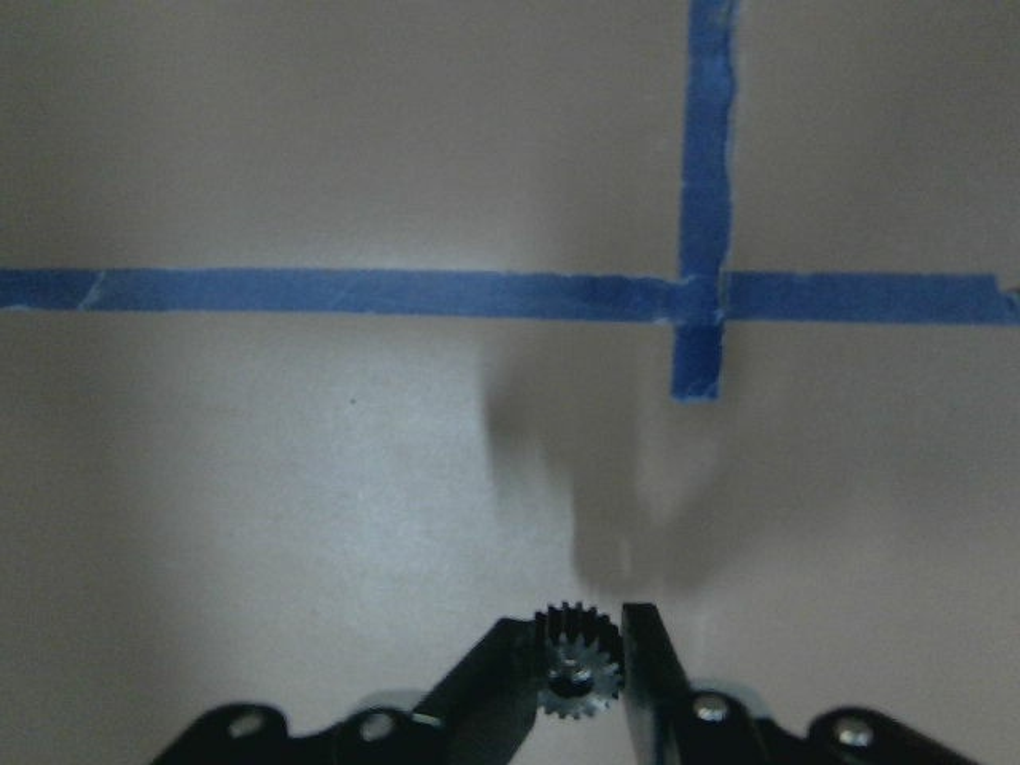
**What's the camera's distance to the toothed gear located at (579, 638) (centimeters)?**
Depth: 14.1 cm.

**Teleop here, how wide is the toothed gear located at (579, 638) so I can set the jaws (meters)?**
Close to 0.014 m.

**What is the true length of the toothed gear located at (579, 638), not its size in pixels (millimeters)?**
20 mm or so.

